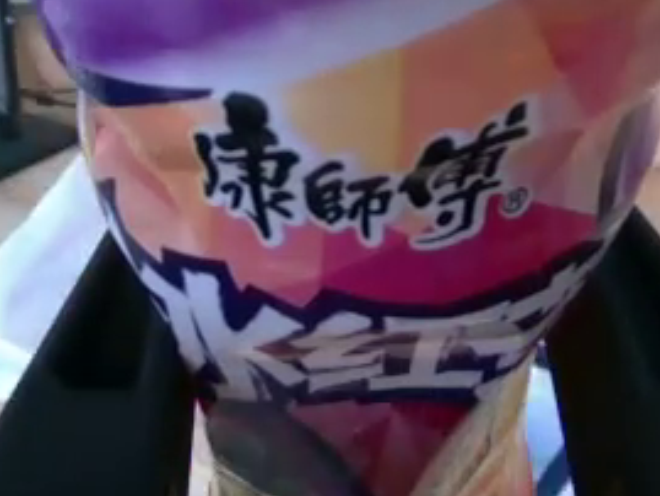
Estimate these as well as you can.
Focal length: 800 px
how much behind the bottle at [386, 153] is the surface at [602, 376] Answer: 3.2 centimetres
What's nearer the camera in this picture, the surface at [354, 286] or the surface at [597, 374]? Answer: the surface at [354, 286]
At what distance from the camera does the surface at [428, 308] appear? Answer: 7.3 centimetres
Distance of the bottle at [386, 153] relative to the surface at [295, 374]? Answer: 3.0 centimetres
